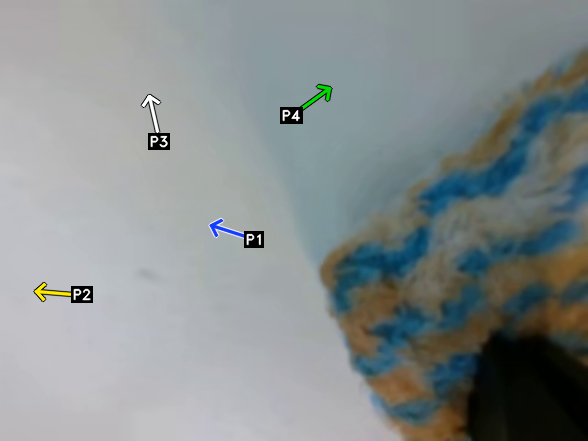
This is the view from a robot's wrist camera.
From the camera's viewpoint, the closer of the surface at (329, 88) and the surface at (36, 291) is the surface at (329, 88).
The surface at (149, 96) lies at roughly 0.11 meters from the camera.
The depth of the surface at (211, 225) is 0.12 meters.
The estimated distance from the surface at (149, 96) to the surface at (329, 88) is 0.04 meters.
